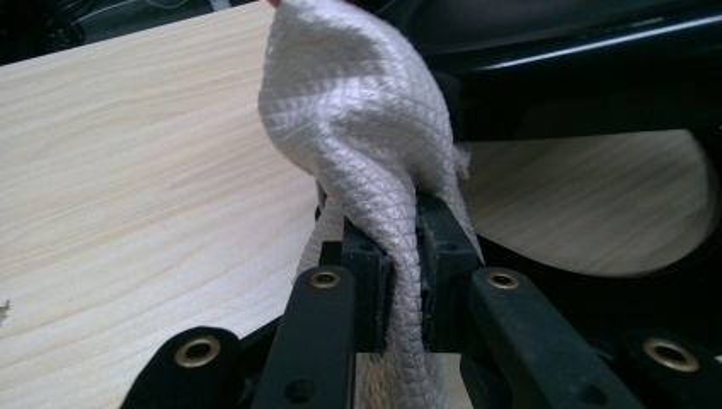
distance camera the white cloth seen at (358, 120)
8.4 cm
depth of pixel (203, 65)
28.6 cm
Let me know how far beyond pixel (441, 285) pixel (229, 283) sits along the viewing direction.
11.2 cm
Could you check which is nearer to the camera, pixel (356, 167) or pixel (649, 201)?
pixel (356, 167)
distance camera pixel (302, 96)
9.1 cm
What's the distance to pixel (487, 273) from the camera position?
7.4 cm
Could you work out the distance between the white cloth seen at (358, 120) and pixel (203, 65)?
25.2 cm
